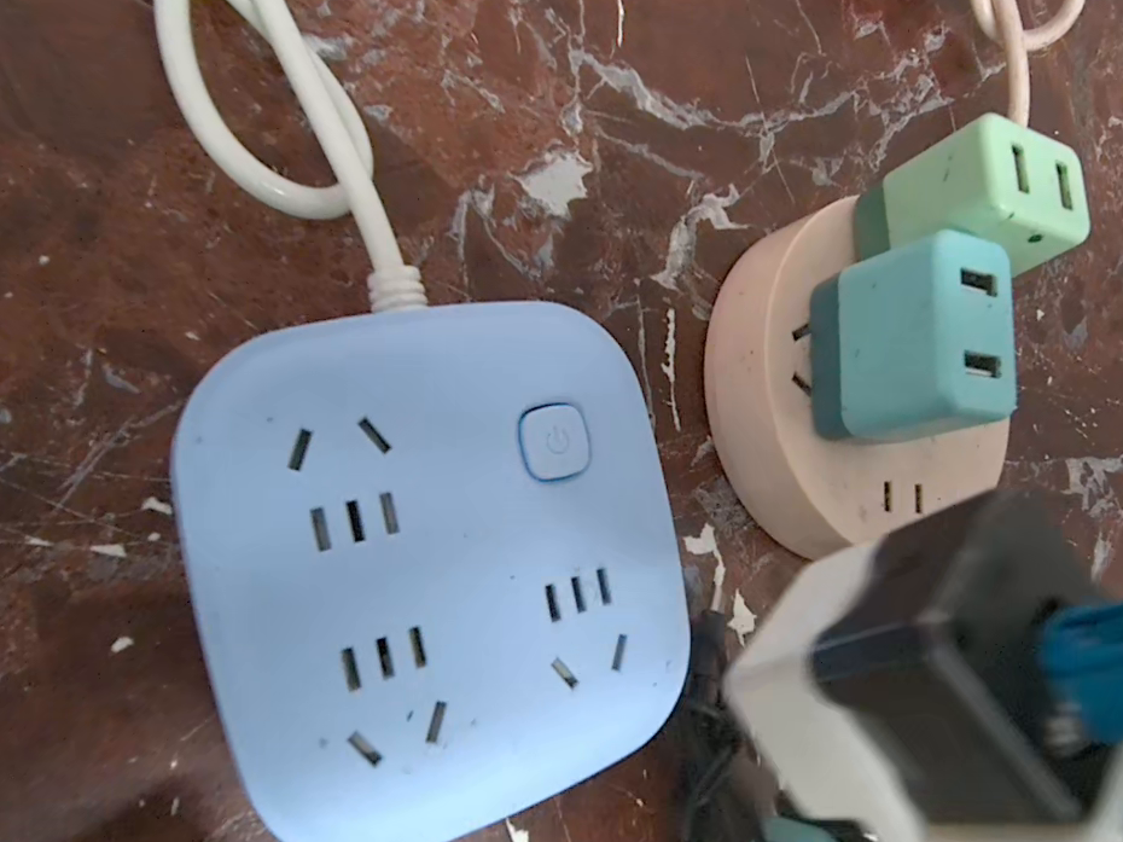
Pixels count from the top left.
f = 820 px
(1) What's the grasp width for the teal plug at pixel x=911, y=320?
a. 3.1 inches
b. 0.8 inches
c. 1.9 inches
d. 1.2 inches
Solution: c
(2) What distance is there between the round pink power strip at pixel x=830, y=492 and the teal plug at pixel x=911, y=320?
a. 2.0 inches
b. 4.0 inches
Solution: a
(3) Could you estimate how far the round pink power strip at pixel x=830, y=492 is from the camera?
a. 8.7 inches
b. 4.0 inches
Solution: a
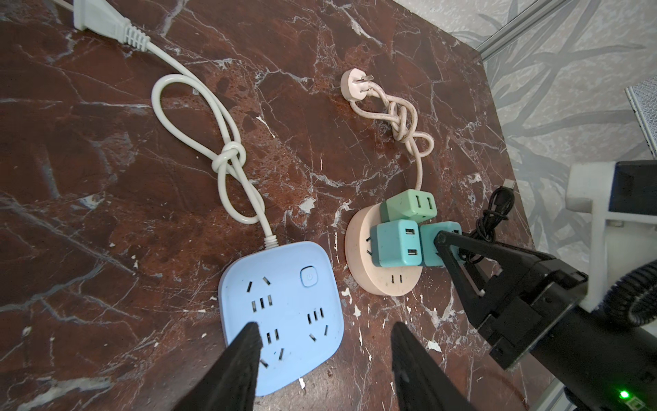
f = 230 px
(4) What's the grasp width for the teal plug cube at pixel x=395, y=236?
a. 1.9 inches
b. 4.1 inches
Solution: a
(5) Could you estimate how far the teal plug cube at pixel x=395, y=236 is from the camera?
a. 14.2 inches
b. 5.2 inches
c. 8.6 inches
Solution: c
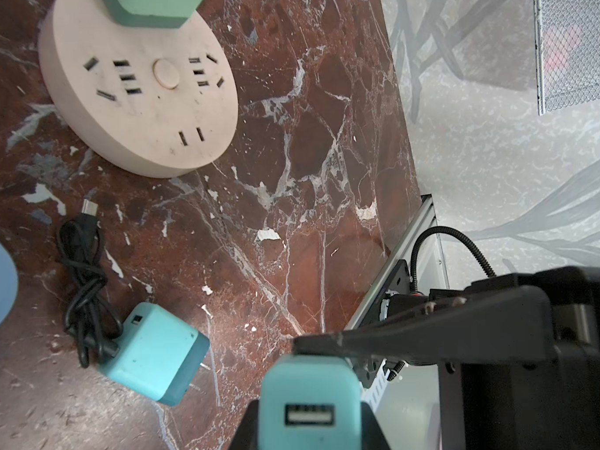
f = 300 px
(6) What's the grasp width for the blue square socket block at pixel x=164, y=347?
a. 3.4 inches
b. 6.4 inches
c. 1.8 inches
Solution: c
(7) Could you estimate how far the green plug at pixel x=140, y=7 is from the camera?
a. 5.6 inches
b. 2.9 inches
c. 1.5 inches
d. 10.9 inches
Solution: a
